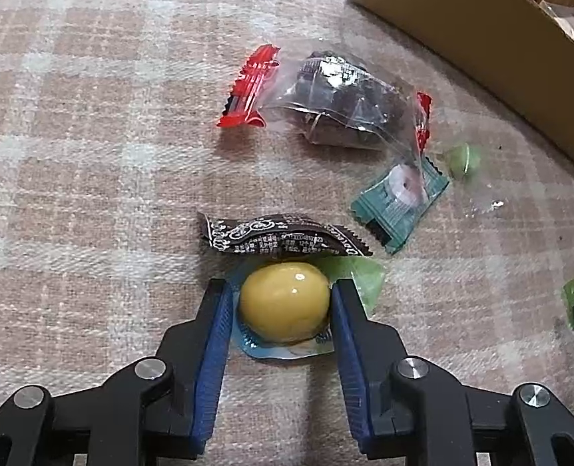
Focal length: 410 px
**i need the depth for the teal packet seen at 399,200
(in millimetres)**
Looks like 152mm.

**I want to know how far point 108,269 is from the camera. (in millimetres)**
Roughly 116mm.

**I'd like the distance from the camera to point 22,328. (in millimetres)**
About 101mm.

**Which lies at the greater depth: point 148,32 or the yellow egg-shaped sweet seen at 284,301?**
Point 148,32, it's more distant.

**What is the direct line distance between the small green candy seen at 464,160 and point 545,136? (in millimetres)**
Around 83mm.

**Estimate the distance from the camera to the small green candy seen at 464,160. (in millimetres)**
Around 177mm.

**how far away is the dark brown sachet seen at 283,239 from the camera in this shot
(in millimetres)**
115mm from the camera.

